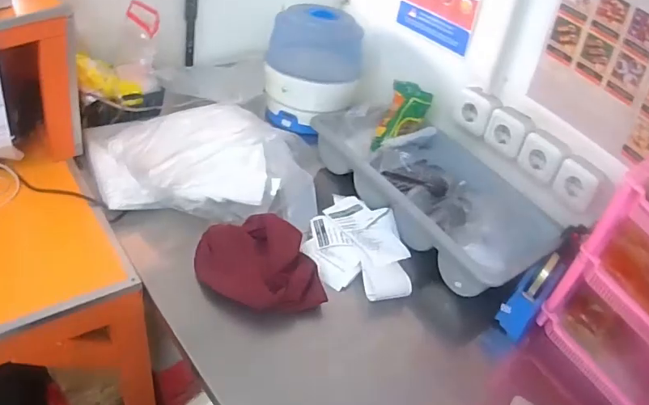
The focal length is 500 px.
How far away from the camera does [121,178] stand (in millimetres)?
872

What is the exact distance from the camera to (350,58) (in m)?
1.162

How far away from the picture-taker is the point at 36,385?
1.072m

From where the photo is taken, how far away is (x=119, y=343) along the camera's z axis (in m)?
0.747

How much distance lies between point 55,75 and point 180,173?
1.036ft

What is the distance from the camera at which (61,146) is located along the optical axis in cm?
86.5

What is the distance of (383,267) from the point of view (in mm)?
804

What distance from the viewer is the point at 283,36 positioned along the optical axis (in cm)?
108.3

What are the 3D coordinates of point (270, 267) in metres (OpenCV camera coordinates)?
(-0.081, 0.097, 0.742)

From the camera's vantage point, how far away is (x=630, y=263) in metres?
0.756

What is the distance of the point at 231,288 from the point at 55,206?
0.407 m

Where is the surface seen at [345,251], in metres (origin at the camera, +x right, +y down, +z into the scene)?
(0.035, 0.081, 0.837)

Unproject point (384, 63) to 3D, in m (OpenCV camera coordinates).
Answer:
(0.154, -0.346, 1.200)

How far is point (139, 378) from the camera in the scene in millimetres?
832

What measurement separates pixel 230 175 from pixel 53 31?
0.427 m
